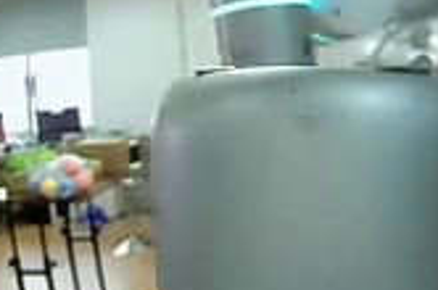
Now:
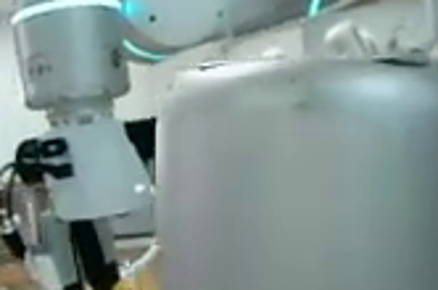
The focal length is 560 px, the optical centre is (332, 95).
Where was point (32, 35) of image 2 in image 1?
[233, 28]
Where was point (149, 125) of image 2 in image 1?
hidden
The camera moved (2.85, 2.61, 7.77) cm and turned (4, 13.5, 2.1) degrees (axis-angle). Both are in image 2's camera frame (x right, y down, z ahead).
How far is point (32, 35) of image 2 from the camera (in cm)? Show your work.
In image 1: (233, 28)
Lens distortion: too large to triangulate
Depth: about 39.9 cm
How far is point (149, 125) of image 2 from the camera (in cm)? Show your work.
In image 1: hidden, so can't triangulate
Depth: about 430.4 cm
